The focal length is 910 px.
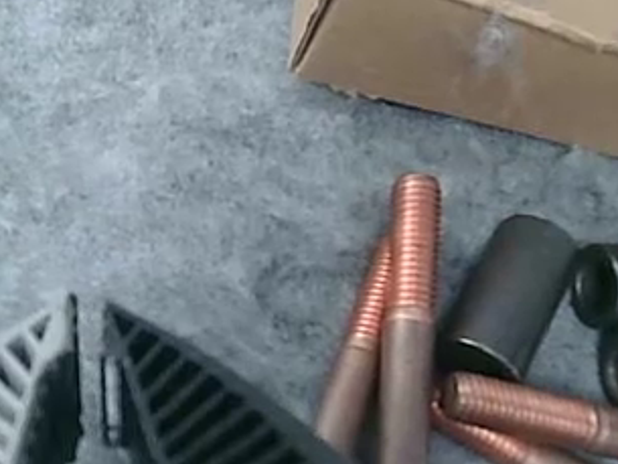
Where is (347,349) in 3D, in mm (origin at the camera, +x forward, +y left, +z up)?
(161, -7, -20)

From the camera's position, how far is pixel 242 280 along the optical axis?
0.17 metres

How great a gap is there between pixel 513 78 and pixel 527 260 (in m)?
0.03

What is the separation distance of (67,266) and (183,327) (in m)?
0.02

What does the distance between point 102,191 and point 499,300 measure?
0.243 feet

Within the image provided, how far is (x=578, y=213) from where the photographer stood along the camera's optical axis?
0.616 ft

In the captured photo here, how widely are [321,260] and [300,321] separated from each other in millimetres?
12

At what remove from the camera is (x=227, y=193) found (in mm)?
171

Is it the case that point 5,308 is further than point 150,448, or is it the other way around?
point 5,308

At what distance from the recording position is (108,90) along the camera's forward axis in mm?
172

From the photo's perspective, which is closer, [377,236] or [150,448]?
[150,448]

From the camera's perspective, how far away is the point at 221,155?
173mm

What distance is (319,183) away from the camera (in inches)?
6.94

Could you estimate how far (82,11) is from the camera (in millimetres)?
177

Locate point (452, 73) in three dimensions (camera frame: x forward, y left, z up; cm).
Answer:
(17.7, -2.7, 3.0)

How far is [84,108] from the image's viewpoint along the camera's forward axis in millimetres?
170

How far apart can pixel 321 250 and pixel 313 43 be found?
3.9 centimetres

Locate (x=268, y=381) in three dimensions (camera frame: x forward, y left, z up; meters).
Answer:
(0.161, 0.007, -0.026)

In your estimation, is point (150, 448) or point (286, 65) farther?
point (286, 65)

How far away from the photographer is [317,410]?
16.0 cm

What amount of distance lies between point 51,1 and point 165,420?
10.3cm
